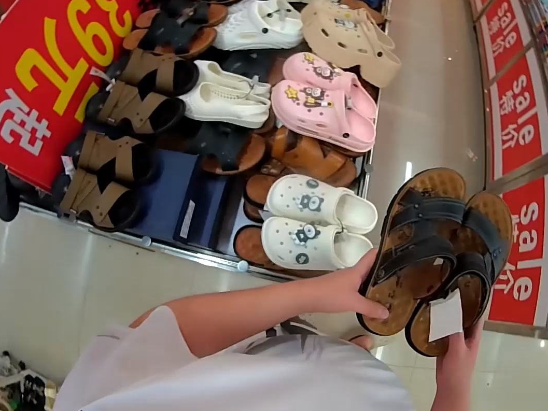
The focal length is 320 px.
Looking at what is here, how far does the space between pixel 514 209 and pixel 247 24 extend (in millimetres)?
1404

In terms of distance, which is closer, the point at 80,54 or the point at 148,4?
the point at 80,54

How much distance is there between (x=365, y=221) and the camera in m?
0.67

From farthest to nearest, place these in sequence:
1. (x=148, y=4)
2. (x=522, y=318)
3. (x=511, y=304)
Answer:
(x=511, y=304), (x=522, y=318), (x=148, y=4)

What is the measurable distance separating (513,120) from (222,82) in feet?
5.17

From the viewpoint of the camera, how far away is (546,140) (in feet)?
3.47

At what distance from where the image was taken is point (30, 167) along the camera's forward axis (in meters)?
0.54

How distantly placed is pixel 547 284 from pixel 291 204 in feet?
3.58

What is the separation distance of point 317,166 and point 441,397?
0.56m

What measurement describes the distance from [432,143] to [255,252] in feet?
4.92

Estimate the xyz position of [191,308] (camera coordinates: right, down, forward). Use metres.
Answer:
(-0.110, 0.132, 0.391)

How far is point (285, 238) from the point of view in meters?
0.64

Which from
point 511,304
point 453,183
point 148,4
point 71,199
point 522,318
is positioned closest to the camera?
point 453,183

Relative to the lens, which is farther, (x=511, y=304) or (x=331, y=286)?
(x=511, y=304)

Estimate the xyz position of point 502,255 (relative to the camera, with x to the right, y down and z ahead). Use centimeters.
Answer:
(33.8, 7.0, 37.8)

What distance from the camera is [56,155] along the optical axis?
23.63 inches

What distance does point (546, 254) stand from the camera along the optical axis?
92.7 centimetres

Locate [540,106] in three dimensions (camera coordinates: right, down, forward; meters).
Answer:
(1.290, -0.534, 1.100)

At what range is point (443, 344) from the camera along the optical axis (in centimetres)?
38.3

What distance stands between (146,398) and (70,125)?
695 mm

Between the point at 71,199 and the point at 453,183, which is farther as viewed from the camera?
the point at 71,199

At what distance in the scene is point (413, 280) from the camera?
0.42m

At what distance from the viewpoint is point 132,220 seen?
1.950 ft
